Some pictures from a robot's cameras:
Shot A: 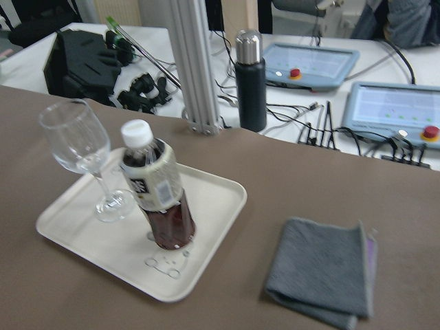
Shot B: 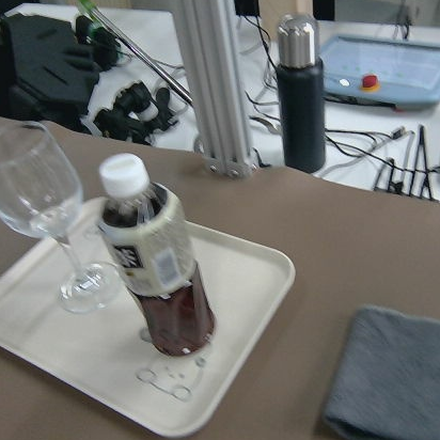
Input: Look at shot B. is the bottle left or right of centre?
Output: left
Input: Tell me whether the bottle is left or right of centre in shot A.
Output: left
